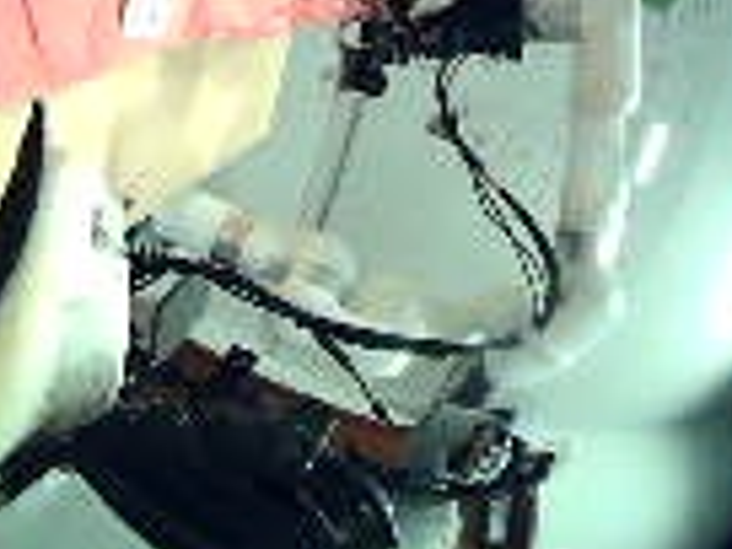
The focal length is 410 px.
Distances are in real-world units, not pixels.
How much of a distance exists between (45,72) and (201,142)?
15.31 inches

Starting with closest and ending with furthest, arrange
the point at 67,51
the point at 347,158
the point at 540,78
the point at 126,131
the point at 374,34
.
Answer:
1. the point at 67,51
2. the point at 126,131
3. the point at 374,34
4. the point at 540,78
5. the point at 347,158

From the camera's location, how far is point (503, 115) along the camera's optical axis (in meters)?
1.251

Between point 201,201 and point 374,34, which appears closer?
point 374,34

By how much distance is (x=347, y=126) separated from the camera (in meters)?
1.323

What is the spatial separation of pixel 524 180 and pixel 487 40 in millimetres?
1056

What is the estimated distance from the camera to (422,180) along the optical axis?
4.624 ft

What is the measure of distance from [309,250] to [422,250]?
98.1 cm

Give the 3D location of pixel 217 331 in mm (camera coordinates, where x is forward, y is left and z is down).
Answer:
(1845, 593, 274)

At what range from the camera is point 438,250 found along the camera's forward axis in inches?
61.46

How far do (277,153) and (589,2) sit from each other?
1188 mm

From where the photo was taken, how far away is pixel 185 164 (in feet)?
1.813

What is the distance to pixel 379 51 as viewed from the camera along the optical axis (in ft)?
1.509

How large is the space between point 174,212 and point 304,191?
90.6 centimetres

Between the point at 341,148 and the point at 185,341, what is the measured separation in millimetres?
1058

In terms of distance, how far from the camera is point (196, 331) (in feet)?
6.103

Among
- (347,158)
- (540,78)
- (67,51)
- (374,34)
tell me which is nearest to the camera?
(67,51)

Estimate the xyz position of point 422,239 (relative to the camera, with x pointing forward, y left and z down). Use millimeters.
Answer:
(1542, -191, -113)

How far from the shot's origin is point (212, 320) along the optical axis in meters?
1.835

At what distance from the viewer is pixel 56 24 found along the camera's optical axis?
0.173m

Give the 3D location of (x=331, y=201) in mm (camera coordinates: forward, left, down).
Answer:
(1495, 120, -249)

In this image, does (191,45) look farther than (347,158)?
No

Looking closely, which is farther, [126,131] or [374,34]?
[374,34]
